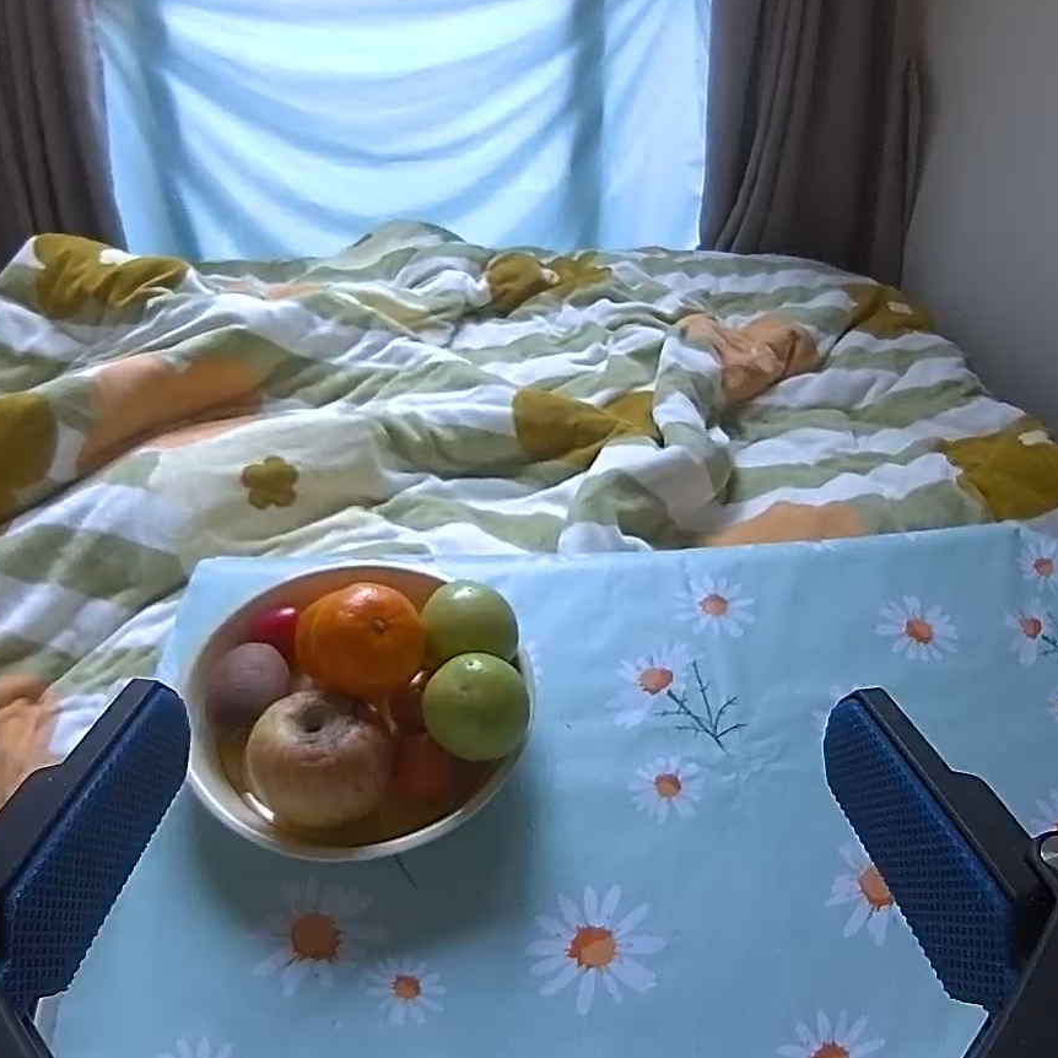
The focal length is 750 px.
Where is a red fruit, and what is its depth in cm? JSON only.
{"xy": [273, 627], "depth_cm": 45.0}
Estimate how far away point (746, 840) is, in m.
0.353
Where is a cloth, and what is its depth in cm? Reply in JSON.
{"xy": [811, 101], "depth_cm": 137.0}
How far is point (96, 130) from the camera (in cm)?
129.7
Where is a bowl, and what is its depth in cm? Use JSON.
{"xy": [395, 826], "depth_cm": 35.6}
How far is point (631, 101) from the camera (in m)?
1.473
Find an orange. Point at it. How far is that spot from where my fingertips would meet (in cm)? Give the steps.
Where the fingertips would meet: pixel (506, 671), depth ≈ 13.1 cm
Orange: pixel (362, 643), depth ≈ 37.0 cm
Ahead = object depth - fingertip depth = 37.0 - 13.1 = 23.9 cm
Right of the fingertips ≈ -7.3 cm
Down from the fingertips ≈ 5.0 cm
Total distance = sqrt(ahead^2 + right^2 + down^2) = sqrt(23.9^2 + (-7.3)^2 + 5.0^2) = 25.5 cm
